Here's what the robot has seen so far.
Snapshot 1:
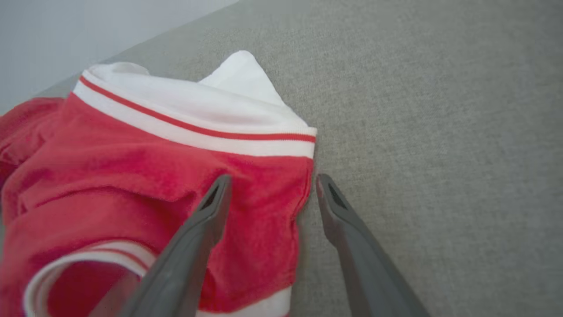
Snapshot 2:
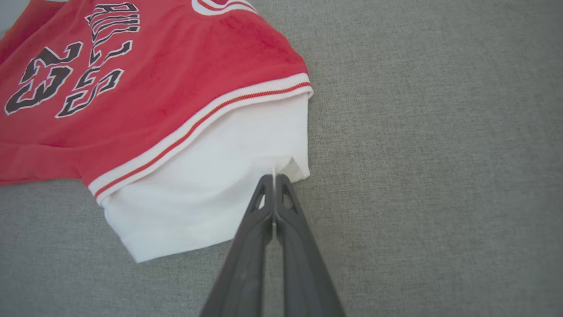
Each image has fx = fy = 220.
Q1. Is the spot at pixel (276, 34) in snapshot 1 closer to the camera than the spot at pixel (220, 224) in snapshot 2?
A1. No

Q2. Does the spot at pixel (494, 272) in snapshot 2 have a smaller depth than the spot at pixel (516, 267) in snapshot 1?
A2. No

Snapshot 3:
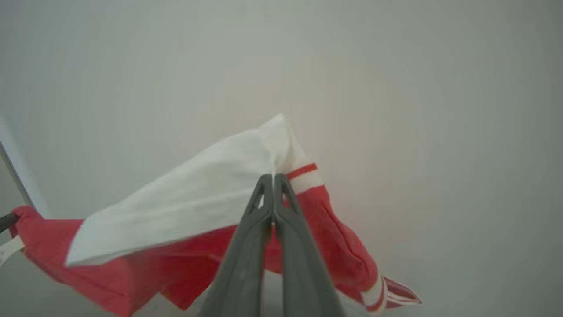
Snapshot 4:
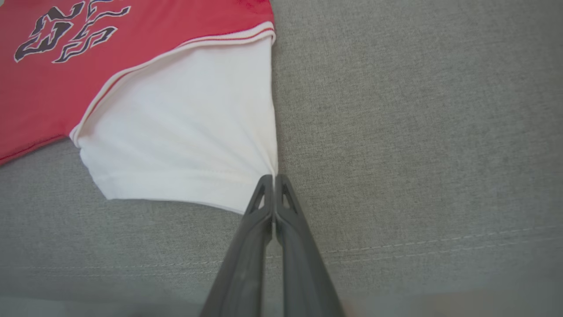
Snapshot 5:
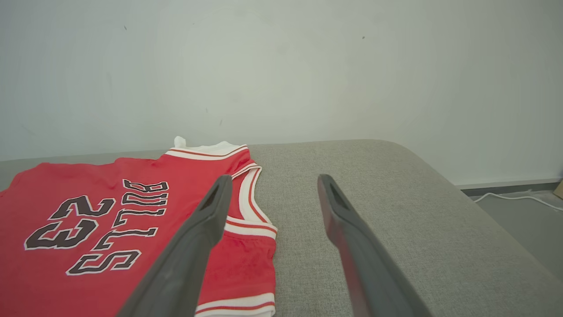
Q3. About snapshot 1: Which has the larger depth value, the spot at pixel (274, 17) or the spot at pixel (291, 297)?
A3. The spot at pixel (274, 17)

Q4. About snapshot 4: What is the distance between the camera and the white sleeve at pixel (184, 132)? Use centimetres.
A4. 14.3 cm

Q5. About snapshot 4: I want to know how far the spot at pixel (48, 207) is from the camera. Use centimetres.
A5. 15.9 cm

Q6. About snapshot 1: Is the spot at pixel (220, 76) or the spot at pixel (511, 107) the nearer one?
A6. The spot at pixel (511, 107)

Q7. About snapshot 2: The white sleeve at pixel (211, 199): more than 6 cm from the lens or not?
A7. Yes

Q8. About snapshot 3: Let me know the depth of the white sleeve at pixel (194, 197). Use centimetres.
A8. 13.8 cm

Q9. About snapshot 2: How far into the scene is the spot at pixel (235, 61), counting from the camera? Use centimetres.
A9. 15.3 cm

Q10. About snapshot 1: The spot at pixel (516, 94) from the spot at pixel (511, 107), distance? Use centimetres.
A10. 1.0 cm

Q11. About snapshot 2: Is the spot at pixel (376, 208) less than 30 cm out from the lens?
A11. Yes

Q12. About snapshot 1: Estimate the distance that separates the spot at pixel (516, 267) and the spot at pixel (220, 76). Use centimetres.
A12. 20.1 cm

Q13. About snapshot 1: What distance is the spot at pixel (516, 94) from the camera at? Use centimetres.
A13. 10.4 cm

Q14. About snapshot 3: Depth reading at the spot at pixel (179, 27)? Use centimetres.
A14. 37.1 cm

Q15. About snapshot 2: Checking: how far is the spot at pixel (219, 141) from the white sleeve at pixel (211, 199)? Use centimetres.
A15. 3.6 cm

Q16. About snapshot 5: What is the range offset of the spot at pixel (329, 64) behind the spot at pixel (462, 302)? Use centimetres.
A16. 35.9 cm

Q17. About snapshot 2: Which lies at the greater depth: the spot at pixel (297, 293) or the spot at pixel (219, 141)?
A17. The spot at pixel (219, 141)

